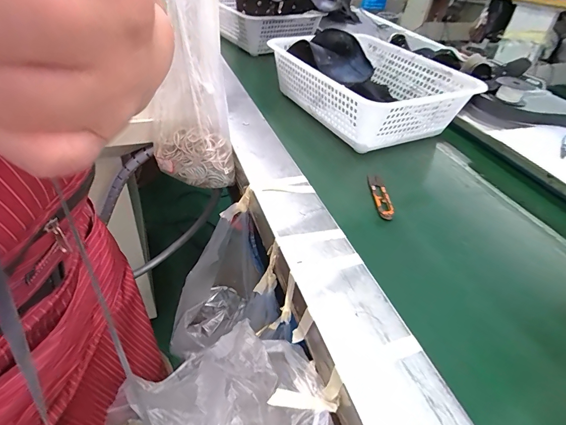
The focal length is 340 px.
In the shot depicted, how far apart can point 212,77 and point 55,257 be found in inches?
13.15

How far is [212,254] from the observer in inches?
22.55

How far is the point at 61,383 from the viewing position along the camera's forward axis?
405 mm

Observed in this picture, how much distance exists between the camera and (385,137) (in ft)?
2.068

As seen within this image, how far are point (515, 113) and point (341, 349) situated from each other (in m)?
0.700

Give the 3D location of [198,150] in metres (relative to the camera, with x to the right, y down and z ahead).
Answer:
(-0.134, -0.097, 0.517)

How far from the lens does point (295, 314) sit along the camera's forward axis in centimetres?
38.6

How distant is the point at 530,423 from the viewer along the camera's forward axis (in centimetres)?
34.9

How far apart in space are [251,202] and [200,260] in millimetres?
173

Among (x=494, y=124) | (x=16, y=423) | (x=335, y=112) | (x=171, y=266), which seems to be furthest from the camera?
(x=171, y=266)

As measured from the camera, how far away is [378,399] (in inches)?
11.31

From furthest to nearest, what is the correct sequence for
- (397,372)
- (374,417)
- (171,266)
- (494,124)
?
1. (171,266)
2. (494,124)
3. (397,372)
4. (374,417)

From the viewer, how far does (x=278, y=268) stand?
41.9cm

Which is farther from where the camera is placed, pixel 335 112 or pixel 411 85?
pixel 411 85

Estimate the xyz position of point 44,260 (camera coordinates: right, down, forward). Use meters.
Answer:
(-0.177, 0.036, 0.237)

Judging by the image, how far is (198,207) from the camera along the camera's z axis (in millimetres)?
1370

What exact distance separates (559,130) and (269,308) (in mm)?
708

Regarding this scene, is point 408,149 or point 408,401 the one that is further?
point 408,149

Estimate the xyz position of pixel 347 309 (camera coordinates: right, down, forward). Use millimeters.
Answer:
(64, 98, 349)

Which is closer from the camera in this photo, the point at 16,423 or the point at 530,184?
the point at 16,423

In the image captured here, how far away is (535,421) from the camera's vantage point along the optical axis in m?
0.351

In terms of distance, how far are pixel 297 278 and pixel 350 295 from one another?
57 millimetres

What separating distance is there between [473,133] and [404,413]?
62.3 cm
